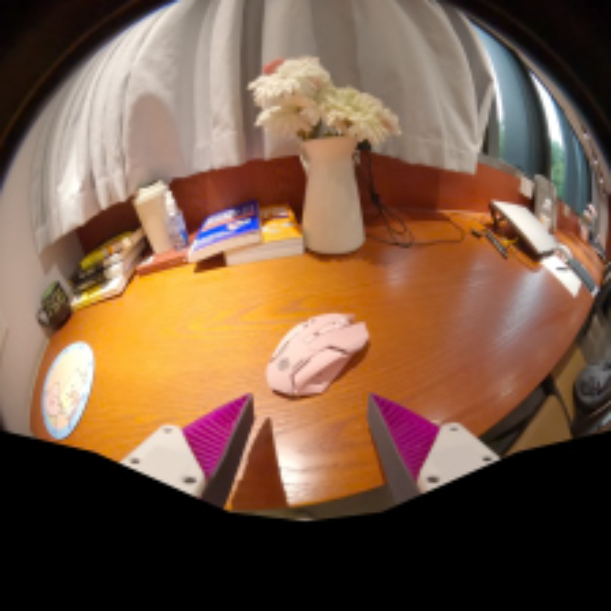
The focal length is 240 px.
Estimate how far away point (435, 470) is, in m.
0.063
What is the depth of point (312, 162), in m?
0.361
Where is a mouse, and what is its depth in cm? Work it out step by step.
Position in the image: (315, 350)
Endpoints: (289, 330), (339, 373)
Span in the image = sqrt((339 - 289)^2 + (373 - 330)^2) = 66 px
True span: about 6.8 cm
Depth = focal length * true span / span in the image = 240 * 6.8 / 66 = 24.7 cm
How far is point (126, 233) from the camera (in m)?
0.441
